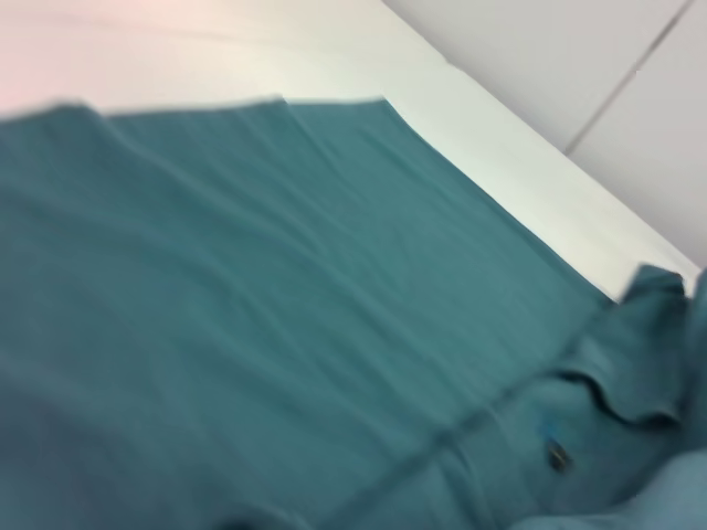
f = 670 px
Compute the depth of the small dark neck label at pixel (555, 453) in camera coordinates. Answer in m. Its depth is about 0.381 m.
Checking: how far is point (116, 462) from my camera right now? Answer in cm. Maybe 23.7 cm.
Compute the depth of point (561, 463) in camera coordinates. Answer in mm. 378 mm.
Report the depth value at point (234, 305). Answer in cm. 33.2 cm or so.
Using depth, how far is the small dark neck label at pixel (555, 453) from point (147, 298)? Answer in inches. Estimated: 9.4 in.
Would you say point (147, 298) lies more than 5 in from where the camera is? Yes.
